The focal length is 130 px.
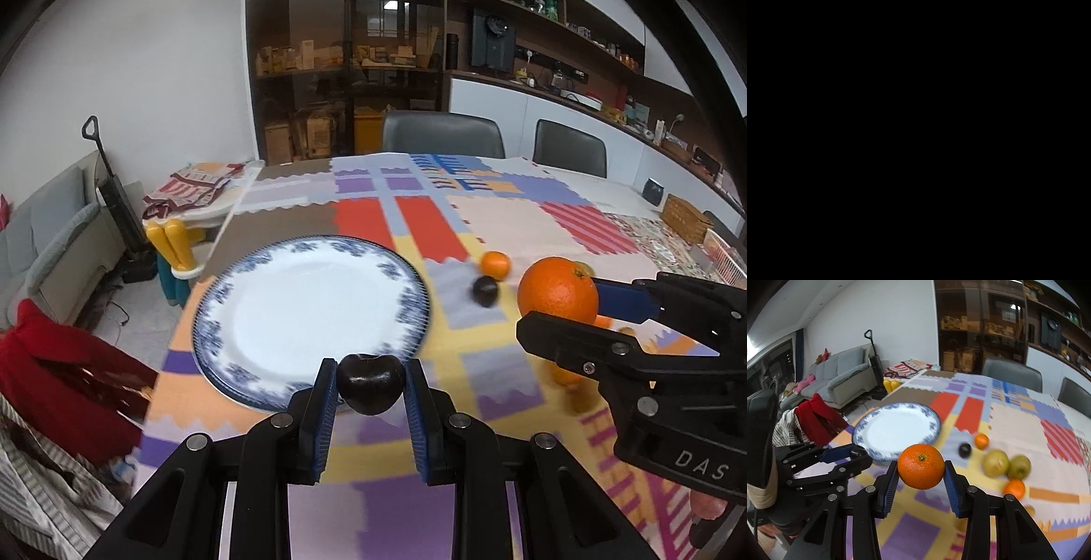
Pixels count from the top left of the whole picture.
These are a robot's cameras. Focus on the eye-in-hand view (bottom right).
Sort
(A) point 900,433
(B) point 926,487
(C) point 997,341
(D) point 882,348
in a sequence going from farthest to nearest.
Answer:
1. (D) point 882,348
2. (C) point 997,341
3. (A) point 900,433
4. (B) point 926,487

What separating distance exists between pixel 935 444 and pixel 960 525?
17.3 centimetres

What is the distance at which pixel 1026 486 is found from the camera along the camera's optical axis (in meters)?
0.173

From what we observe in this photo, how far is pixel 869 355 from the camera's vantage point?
1727mm

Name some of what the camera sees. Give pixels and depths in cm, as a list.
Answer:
- orange [921, 466]: 9.8 cm
- patterned cloth [1016, 420]: 31.8 cm
- small mandarin [981, 441]: 24.5 cm

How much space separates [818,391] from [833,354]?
48.25 inches

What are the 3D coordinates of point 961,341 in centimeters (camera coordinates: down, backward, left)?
(-86.1, -107.1, -39.7)

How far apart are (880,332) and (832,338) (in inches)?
59.71

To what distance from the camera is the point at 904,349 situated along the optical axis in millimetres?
1600

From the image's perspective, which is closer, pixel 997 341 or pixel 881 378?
pixel 997 341

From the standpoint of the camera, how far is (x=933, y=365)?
1464 millimetres

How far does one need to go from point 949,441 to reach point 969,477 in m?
0.094

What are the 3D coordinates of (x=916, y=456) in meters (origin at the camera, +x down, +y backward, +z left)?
(0.022, -0.103, 0.003)

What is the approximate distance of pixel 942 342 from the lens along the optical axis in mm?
1121

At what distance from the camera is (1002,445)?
0.258m

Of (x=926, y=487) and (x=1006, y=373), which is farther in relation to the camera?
(x=1006, y=373)

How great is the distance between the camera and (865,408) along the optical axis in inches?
73.89

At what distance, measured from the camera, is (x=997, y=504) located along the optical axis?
60 millimetres
